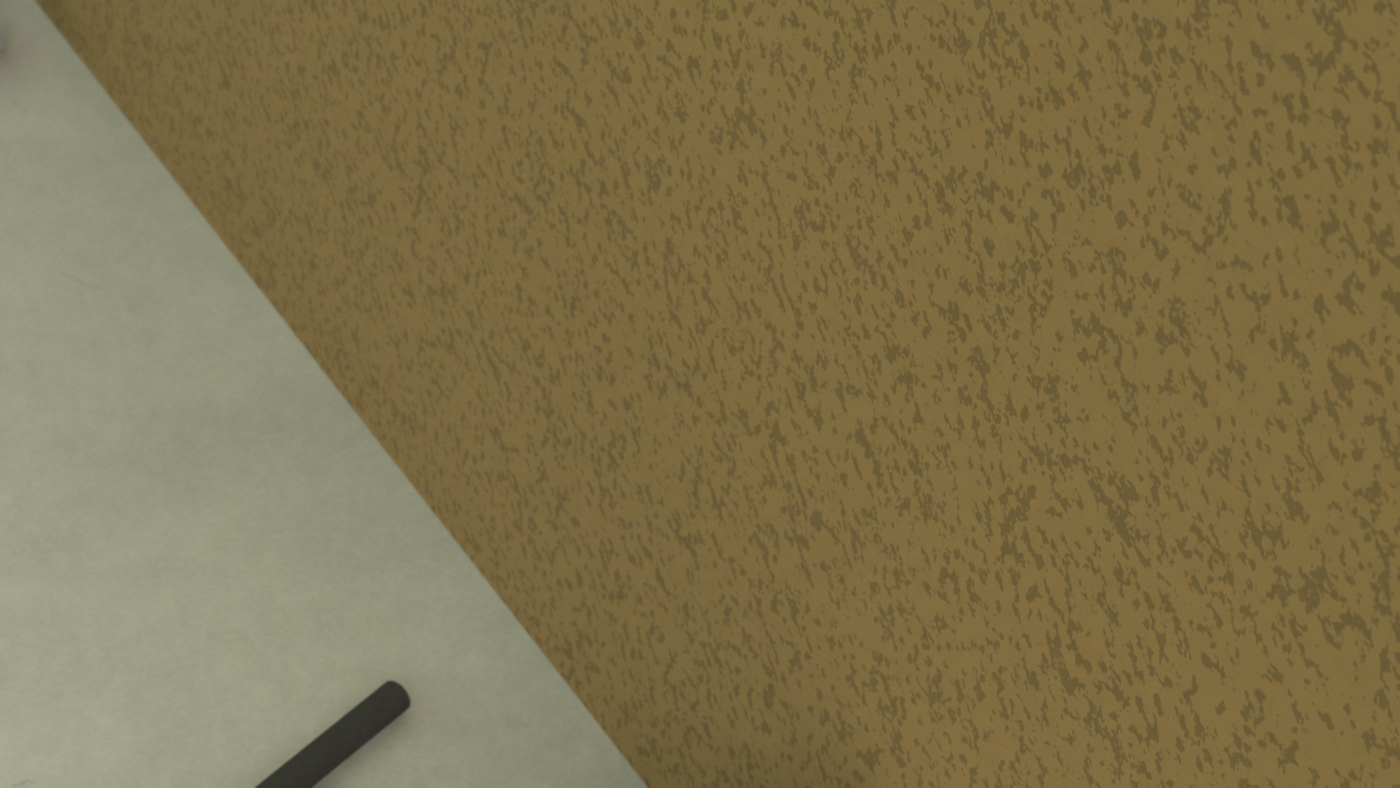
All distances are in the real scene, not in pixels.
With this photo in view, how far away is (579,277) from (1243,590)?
0.121m

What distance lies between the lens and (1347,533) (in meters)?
0.238

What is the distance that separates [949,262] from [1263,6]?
56mm

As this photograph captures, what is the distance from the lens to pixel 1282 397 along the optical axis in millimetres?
241

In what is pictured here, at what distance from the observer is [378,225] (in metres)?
0.416

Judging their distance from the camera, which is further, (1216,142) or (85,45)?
(85,45)

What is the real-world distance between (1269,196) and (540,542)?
0.554ft

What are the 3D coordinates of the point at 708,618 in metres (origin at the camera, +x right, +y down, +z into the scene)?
(0.001, 0.022, 0.351)

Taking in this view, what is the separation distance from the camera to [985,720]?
29.8 centimetres

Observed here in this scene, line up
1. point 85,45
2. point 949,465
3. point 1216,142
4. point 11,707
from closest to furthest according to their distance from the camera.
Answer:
point 1216,142, point 949,465, point 11,707, point 85,45

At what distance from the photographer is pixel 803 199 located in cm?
30.5

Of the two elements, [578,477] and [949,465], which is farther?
[578,477]

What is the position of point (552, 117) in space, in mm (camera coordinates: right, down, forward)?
(-15, -28, 355)

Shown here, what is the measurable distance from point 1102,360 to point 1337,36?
4.5 cm

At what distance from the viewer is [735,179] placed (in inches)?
12.48

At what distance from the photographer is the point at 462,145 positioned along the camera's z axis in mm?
382

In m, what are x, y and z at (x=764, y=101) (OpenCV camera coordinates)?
(0.006, -0.026, 0.307)

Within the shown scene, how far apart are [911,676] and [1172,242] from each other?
7.2cm

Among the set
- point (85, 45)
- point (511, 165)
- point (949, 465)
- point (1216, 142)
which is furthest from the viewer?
point (85, 45)

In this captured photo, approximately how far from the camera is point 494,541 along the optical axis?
16.04 inches

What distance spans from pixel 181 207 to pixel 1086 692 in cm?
24.0

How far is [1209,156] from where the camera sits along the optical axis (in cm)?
24.2
